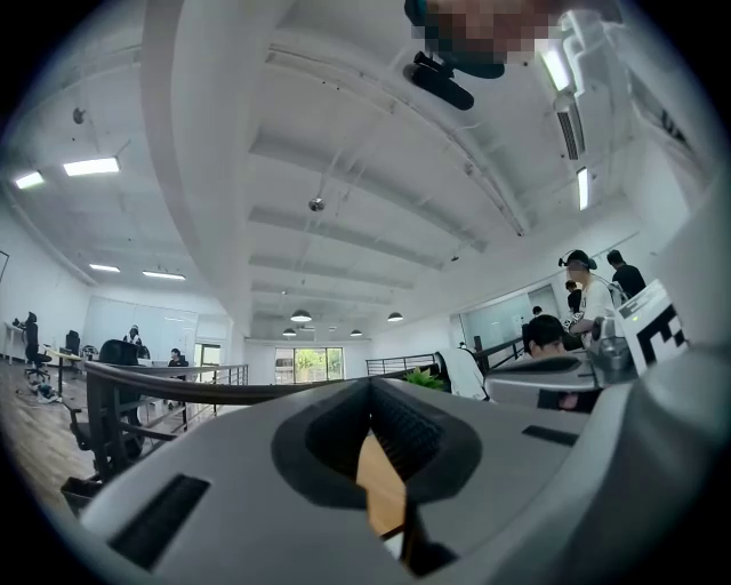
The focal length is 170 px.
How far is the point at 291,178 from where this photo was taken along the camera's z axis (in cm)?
219.0

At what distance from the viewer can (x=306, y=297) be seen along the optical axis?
5408 mm

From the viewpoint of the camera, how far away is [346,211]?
2968 mm

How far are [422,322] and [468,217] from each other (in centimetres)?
380.5

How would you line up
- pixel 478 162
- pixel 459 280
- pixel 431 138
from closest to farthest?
pixel 431 138 < pixel 478 162 < pixel 459 280

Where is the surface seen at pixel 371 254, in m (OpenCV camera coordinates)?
(0.182, -0.993, 4.333)

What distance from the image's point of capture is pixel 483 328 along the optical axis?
5158mm

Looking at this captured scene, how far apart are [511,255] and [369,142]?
4345 millimetres

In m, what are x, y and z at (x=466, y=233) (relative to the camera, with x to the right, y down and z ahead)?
(2.460, -1.435, 3.684)

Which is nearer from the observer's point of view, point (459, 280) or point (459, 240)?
point (459, 240)

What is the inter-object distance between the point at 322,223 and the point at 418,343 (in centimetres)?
478.9

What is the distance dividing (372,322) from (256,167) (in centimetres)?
572.5

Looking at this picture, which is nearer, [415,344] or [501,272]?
[501,272]

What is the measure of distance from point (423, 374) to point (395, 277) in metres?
5.179

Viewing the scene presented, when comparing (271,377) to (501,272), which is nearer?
(501,272)

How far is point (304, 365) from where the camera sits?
5.392 metres

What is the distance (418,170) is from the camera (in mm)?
2204

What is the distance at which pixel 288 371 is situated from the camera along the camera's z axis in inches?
205.28

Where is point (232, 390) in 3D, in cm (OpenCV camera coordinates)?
(-56.3, 41.5, 56.8)

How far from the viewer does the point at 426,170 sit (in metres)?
2.196

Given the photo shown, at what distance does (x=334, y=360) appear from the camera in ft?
18.770

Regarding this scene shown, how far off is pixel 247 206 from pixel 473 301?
5796 millimetres

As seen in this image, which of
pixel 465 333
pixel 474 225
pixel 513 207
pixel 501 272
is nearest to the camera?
pixel 513 207
